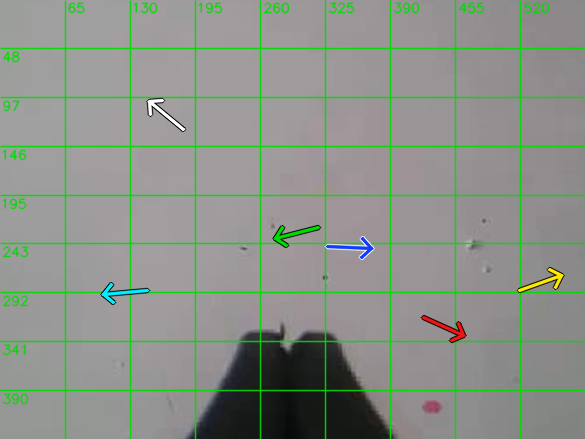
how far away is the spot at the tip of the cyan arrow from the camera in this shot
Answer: 318 millimeters
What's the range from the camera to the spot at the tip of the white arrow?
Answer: 404 millimeters
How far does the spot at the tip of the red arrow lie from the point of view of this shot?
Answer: 291 millimeters
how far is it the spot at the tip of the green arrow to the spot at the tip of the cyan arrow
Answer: 67 millimeters
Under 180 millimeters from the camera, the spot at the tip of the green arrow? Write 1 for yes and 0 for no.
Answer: 0
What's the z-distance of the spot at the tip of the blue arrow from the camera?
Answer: 322 millimeters
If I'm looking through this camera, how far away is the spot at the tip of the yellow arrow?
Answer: 305 millimeters
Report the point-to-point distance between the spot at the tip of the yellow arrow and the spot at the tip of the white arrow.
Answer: 201 millimeters
